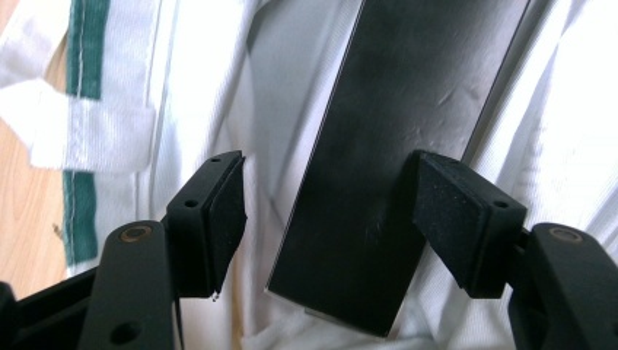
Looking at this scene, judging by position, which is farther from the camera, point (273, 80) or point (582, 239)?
point (273, 80)

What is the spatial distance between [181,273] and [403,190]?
68 mm

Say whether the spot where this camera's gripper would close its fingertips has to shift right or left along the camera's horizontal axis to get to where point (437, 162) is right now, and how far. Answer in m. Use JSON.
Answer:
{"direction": "right", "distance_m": 0.030}

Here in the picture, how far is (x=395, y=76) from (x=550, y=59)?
74 mm

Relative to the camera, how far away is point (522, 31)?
13.6 cm

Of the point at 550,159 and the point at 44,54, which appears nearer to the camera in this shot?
the point at 550,159

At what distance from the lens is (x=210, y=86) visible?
12.4 cm

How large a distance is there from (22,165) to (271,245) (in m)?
0.192

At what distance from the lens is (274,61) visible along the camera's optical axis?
0.549 feet

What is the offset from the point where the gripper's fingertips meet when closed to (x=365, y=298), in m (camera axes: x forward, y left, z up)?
(0.007, -0.016, -0.050)

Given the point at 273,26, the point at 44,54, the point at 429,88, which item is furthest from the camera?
the point at 44,54

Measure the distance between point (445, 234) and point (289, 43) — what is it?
0.415 ft

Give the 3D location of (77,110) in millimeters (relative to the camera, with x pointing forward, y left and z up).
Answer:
(100, 74, 21)

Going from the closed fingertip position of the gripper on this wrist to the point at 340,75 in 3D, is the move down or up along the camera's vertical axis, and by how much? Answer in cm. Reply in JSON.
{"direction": "up", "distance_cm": 2.9}

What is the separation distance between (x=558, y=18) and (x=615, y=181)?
0.068m

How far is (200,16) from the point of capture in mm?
118

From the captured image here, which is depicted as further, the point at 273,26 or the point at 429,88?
the point at 273,26

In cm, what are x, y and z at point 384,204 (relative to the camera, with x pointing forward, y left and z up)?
(10.9, -2.6, -1.0)

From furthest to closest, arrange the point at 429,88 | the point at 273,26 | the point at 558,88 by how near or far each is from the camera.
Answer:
the point at 273,26
the point at 558,88
the point at 429,88

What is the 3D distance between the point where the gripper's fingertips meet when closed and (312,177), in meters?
0.008

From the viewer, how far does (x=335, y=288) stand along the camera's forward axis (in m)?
0.116

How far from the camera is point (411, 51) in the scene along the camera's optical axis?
0.101m

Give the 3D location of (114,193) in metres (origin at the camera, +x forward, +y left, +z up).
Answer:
(0.115, 0.071, -0.007)

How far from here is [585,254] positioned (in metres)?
0.062

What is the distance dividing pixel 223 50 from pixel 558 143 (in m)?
0.132

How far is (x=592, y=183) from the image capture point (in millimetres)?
121

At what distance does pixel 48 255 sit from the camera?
0.223 m
